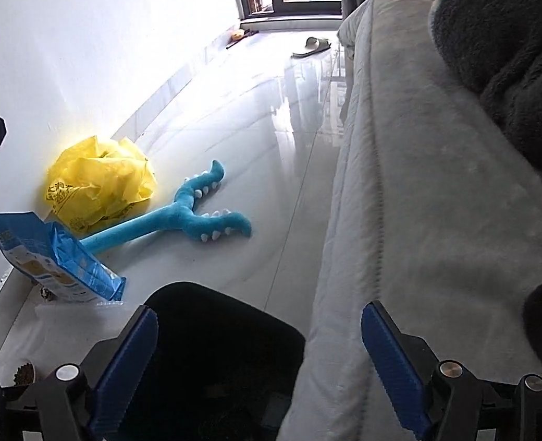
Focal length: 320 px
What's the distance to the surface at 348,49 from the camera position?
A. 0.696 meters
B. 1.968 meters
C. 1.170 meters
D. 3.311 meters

C

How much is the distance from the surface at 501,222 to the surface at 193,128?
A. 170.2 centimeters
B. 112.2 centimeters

B

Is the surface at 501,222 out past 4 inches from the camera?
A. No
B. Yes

B

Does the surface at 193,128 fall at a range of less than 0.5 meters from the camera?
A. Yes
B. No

B

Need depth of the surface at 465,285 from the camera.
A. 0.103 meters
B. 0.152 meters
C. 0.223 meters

B

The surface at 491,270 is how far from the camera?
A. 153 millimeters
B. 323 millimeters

A

